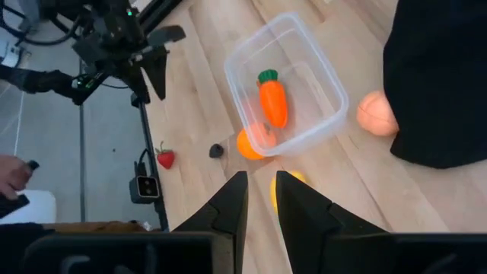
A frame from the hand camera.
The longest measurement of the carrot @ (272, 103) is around 0.088m.
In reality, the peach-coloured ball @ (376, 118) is 0.039m wide.
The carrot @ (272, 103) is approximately 0.037m in width.
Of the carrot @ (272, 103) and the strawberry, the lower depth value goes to the carrot.
